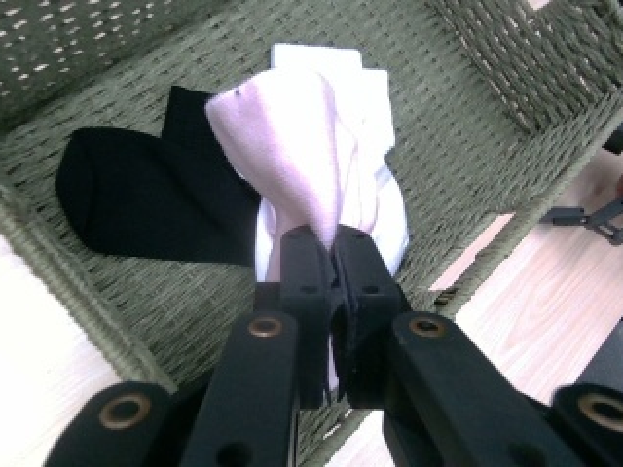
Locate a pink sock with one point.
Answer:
[304, 154]
